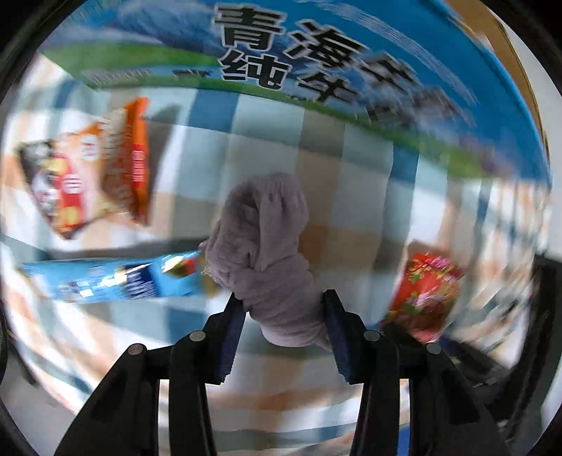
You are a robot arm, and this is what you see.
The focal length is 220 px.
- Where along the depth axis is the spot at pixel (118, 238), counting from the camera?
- 5.3in
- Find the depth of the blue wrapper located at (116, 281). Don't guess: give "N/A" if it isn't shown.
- 4.9in
